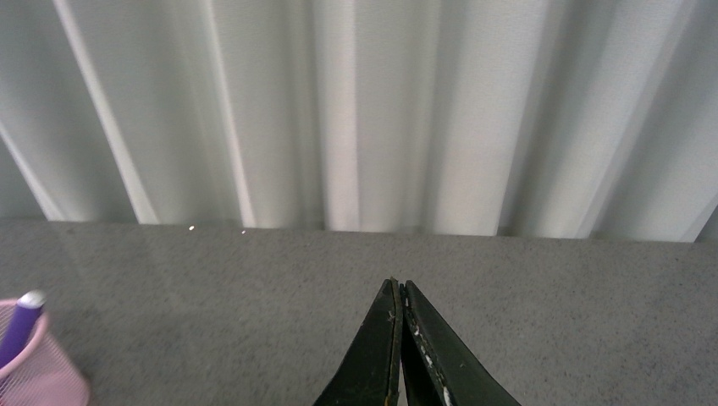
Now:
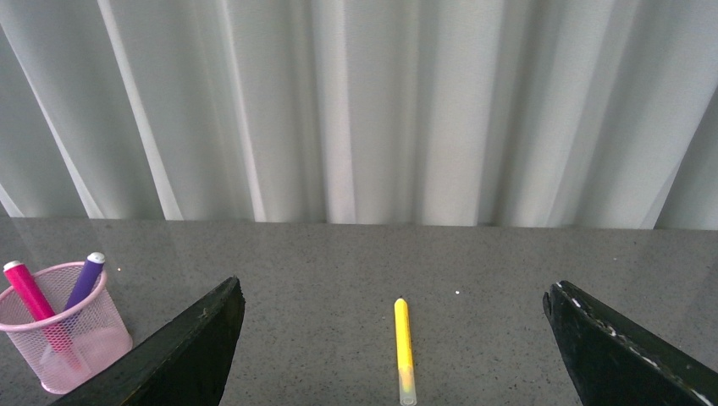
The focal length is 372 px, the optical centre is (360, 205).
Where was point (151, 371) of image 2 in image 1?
on the gripper
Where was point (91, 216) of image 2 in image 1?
[49, 218]
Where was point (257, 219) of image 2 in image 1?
[246, 224]
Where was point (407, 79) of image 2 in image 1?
[425, 66]
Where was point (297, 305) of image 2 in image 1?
[293, 341]
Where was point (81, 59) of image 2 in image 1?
[23, 31]
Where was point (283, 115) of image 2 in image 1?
[275, 106]
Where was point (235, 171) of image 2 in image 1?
[219, 168]
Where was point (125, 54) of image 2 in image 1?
[76, 27]
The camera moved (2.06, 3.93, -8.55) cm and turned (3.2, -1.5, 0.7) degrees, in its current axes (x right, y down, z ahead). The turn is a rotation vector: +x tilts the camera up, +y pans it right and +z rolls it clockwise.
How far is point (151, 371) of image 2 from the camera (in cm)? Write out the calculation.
Match in image 1: it moves with the camera, so can't triangulate
Depth by eye ≈ 6.4 cm
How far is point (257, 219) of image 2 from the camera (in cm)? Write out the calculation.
Match in image 1: (246, 224)
Lens distortion: small
Without the rotation = (246, 224) rotated by (-3.2, 1.5, -0.7) degrees = (256, 246)
Disparity in y = 246 - 219 = 27 px
Pixels from centre = 246 - 205 = 41 px
Depth = (focal length × move down - pixels from centre × move ahead) / disparity = (372 × 3.93 - 41 × (-8.55)) / 27 = (1461.96 - (-350.55)) / 27 = 1812.51 / 27 = 67.1 cm
